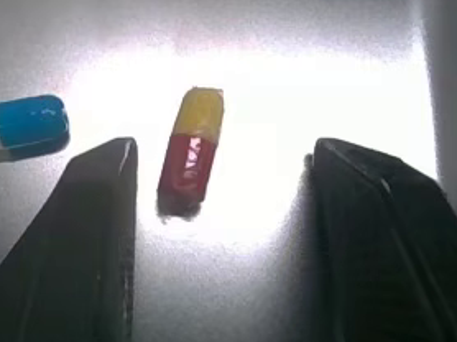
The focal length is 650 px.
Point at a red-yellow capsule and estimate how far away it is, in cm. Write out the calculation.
Location: (193, 142)
Opposite edges: (175, 214), (206, 88)
Apparent span = sqrt((206 - 175)^2 + (214 - 88)^2) = 130 px
Physical span: about 2.1 cm
Depth = focal length * physical span / apparent span = 650 * 2.1 / 130 = 10.5 cm
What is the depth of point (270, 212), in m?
0.102
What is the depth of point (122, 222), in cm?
8.2
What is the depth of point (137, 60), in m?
0.111
